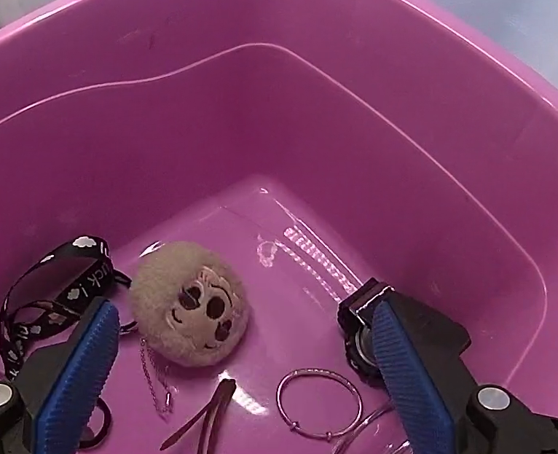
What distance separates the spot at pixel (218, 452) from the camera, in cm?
Around 24.2 cm.
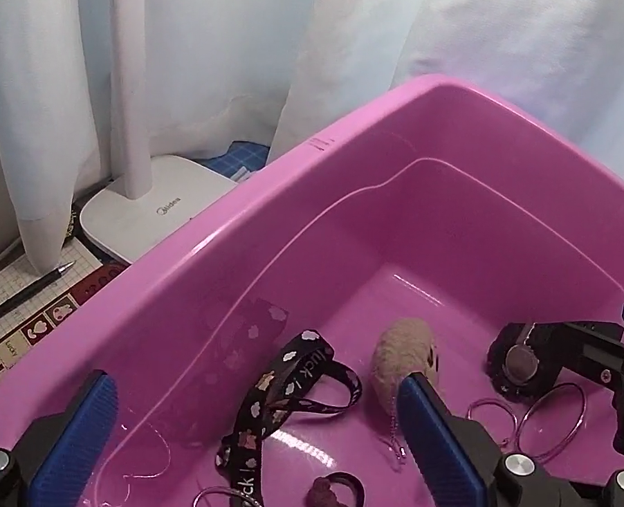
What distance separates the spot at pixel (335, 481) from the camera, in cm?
Around 25.6 cm.
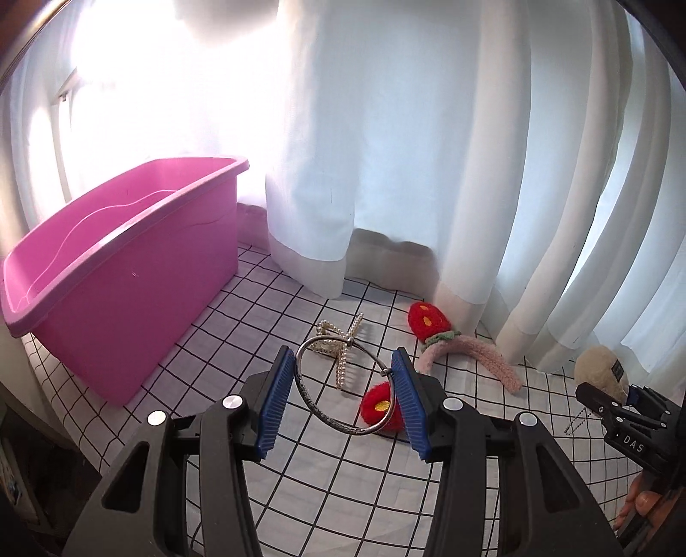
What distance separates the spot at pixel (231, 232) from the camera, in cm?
Around 34.5 cm.
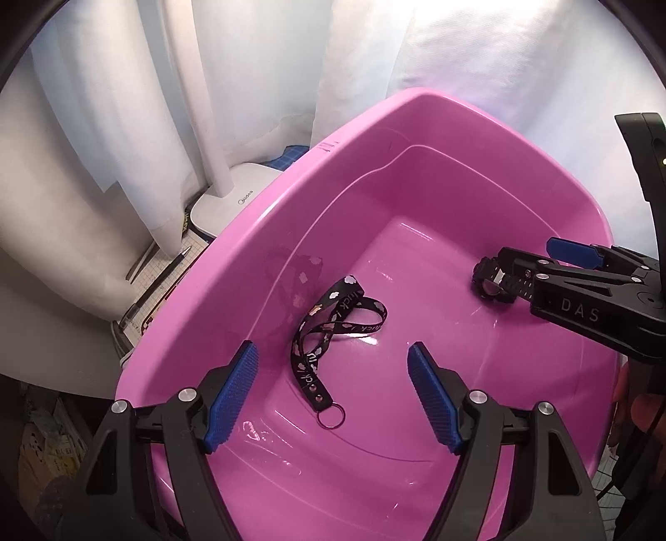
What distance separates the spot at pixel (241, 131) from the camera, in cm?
Around 27.5 cm.
